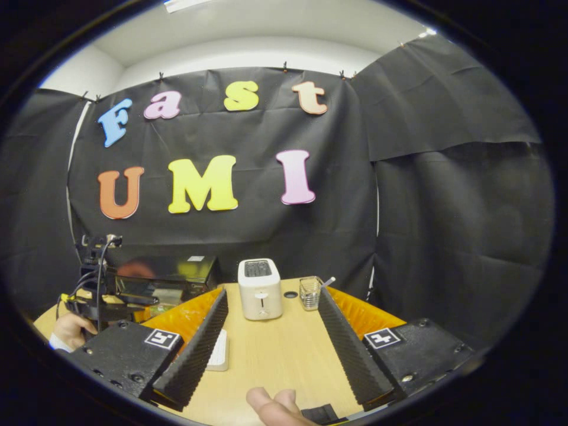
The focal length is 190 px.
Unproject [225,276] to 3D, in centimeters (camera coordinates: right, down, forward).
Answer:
(-28.2, 35.6, 85.4)

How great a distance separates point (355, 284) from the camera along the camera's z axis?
951 millimetres

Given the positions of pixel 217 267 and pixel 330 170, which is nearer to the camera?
pixel 217 267

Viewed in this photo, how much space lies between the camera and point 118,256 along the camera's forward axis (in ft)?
2.203

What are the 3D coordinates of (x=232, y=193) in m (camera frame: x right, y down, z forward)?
(-0.238, -0.106, 0.860)

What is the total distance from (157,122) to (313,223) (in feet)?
3.393

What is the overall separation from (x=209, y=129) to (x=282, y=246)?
764 millimetres

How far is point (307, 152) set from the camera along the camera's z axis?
0.892 metres

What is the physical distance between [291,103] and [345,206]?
69.5 cm

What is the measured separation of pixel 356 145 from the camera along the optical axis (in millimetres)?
898

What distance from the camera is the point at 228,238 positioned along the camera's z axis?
33.74 inches

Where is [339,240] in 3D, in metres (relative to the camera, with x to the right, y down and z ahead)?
(0.287, 0.157, 0.928)

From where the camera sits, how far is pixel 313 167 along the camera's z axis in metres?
0.892

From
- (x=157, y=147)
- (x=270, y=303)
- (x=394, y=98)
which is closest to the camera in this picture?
(x=270, y=303)

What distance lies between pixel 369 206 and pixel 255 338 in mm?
843

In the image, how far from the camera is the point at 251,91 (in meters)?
0.857

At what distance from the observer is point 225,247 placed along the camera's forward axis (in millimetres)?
854

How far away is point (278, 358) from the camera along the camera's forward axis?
32.4 cm

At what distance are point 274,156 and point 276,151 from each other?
3.0 cm

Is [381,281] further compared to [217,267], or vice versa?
[381,281]

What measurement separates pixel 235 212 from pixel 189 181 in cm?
28.3

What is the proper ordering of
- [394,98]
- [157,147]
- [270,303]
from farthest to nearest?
[157,147]
[394,98]
[270,303]

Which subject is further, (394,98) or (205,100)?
(205,100)
